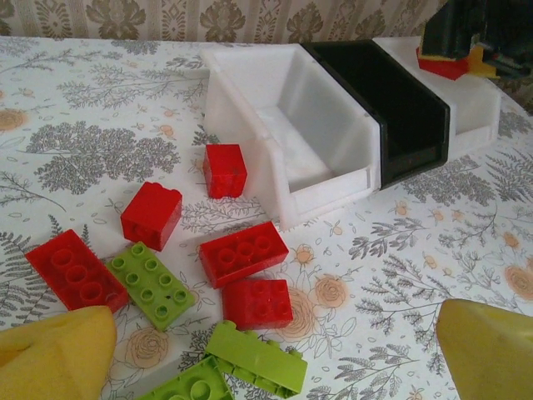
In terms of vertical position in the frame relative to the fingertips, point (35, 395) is further down.
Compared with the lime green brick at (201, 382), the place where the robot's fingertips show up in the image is higher.
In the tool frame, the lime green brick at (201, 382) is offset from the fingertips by 45 mm to the left, 119 mm down and 62 mm forward.
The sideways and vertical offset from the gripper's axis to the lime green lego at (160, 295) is 79 mm to the left and 88 mm down.
